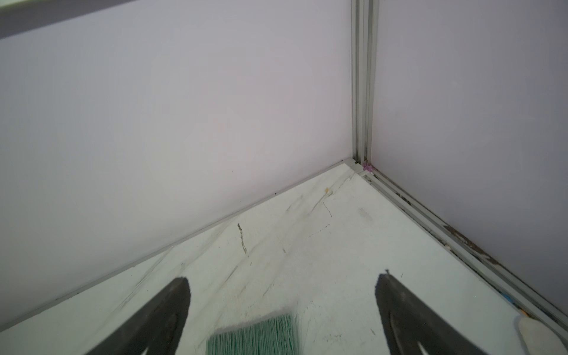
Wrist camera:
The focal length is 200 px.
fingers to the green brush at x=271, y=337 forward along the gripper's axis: 8.2 centimeters
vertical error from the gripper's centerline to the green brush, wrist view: 21.4 centimeters down
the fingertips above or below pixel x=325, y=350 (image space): above
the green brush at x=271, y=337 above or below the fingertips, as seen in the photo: below
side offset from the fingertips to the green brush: 1.0 centimeters to the left
